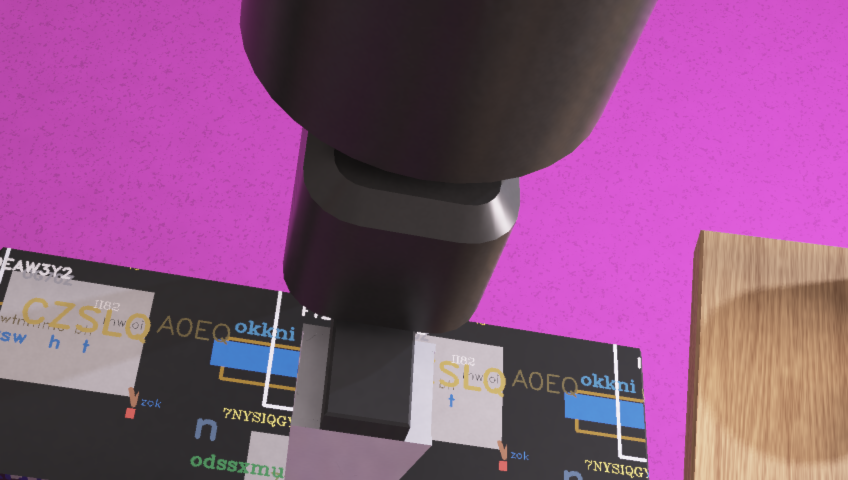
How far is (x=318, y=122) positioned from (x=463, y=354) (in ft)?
0.47

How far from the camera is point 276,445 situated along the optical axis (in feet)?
0.94

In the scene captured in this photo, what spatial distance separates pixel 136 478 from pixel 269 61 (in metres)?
0.13

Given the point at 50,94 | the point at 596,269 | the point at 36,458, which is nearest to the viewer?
the point at 36,458

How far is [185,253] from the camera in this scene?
1626 millimetres

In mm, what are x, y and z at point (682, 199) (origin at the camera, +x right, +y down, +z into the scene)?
(367, -58, 1665)

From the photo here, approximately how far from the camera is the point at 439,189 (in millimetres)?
186

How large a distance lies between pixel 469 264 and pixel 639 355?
0.473 ft

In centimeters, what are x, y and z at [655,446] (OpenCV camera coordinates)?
(28.6, 25.5, 144.9)

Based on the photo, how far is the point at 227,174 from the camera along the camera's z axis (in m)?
1.71

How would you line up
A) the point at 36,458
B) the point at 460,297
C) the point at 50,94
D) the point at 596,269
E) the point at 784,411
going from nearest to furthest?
the point at 460,297
the point at 36,458
the point at 784,411
the point at 596,269
the point at 50,94

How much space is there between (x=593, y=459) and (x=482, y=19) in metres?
0.17

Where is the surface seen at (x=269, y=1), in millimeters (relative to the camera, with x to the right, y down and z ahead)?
(-23, -36, 175)

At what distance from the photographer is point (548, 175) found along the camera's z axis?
1694 mm

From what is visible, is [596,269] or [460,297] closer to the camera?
[460,297]

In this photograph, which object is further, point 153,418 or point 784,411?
point 784,411

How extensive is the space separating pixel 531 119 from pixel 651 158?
5.147 ft

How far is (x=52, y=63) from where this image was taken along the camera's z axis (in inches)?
72.31

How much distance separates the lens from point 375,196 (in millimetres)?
183

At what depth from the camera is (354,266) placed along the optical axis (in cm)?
19.2

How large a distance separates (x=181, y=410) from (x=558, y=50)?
159 millimetres

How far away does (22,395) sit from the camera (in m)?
0.28

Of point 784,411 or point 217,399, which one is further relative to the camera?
point 784,411
